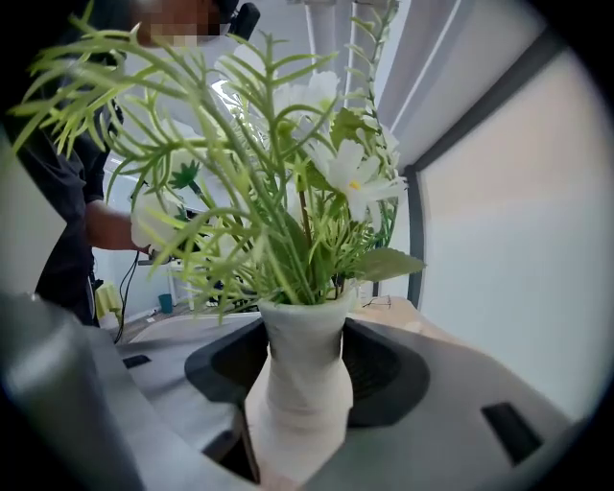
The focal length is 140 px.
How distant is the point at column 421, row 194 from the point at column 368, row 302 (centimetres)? 98.4
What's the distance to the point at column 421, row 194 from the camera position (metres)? 0.968
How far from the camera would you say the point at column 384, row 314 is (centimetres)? 60.9
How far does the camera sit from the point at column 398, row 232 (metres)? 1.399
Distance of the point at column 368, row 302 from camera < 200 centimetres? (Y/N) Y
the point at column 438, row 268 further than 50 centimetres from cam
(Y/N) Y
